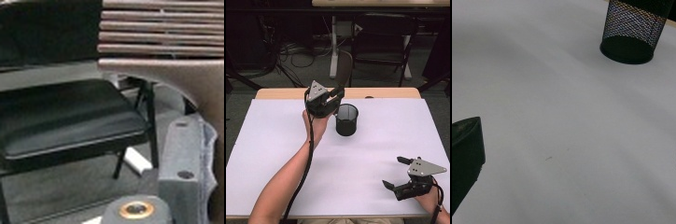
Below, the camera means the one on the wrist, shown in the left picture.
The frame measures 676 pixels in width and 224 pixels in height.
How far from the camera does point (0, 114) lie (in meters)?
1.165

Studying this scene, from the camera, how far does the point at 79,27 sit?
98.4 cm

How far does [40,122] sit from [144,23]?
1.037m

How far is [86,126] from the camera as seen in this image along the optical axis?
1.100 m

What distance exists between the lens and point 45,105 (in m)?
1.212

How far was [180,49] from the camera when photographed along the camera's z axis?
0.101m

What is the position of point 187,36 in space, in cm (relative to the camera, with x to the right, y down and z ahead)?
(1.9, -1.9, 10.0)

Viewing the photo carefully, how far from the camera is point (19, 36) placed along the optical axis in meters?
0.962

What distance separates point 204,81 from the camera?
97mm

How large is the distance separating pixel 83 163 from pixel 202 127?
163.7 cm

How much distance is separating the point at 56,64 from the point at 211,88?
0.952m

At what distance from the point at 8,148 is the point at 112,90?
389 millimetres

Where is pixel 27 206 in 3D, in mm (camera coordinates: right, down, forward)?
(-282, 328, 1485)

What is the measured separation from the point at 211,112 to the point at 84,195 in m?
1.459

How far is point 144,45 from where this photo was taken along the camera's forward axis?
104 millimetres

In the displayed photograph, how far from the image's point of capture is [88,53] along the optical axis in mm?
1032

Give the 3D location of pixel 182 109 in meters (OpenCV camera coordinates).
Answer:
(0.370, -0.016, 2.136)
